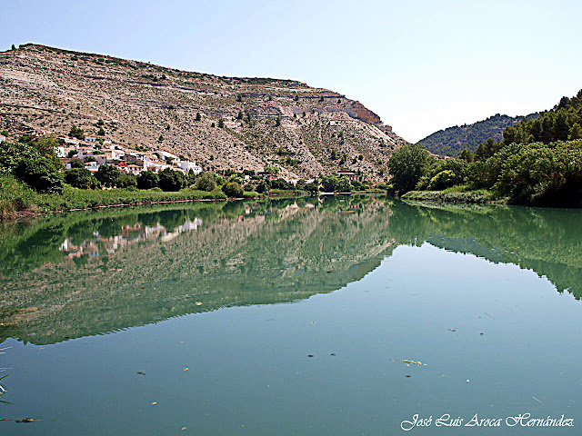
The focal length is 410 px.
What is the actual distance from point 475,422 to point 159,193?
54658 millimetres

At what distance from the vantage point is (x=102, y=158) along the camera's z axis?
65.8m

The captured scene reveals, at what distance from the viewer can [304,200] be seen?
2736 inches

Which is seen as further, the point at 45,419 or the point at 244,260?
the point at 244,260

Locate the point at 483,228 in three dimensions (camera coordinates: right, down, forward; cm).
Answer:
(1086, 59, 2336)

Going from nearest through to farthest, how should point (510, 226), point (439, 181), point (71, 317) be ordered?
point (71, 317) < point (510, 226) < point (439, 181)

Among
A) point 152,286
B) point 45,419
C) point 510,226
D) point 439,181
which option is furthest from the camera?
point 439,181

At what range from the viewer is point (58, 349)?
701cm

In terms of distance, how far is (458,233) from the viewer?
21531 mm

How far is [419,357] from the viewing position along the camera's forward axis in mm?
6328

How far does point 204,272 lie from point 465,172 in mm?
48705

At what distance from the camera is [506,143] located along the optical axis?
198 feet

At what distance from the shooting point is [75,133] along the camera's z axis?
76500 millimetres

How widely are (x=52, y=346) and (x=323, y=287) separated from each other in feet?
20.6

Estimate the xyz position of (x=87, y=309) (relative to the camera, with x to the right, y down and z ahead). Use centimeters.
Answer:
(-455, 205, 926)

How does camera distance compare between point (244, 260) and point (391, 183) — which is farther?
point (391, 183)

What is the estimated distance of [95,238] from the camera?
2109cm

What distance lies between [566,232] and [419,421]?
19.7 meters

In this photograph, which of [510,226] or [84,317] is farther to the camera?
[510,226]

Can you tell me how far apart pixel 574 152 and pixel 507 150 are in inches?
455

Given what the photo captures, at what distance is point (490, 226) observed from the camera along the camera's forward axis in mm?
24094

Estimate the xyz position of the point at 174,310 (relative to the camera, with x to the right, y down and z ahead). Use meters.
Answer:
(-2.55, 2.01, 9.02)

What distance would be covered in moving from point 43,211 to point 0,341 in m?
33.6
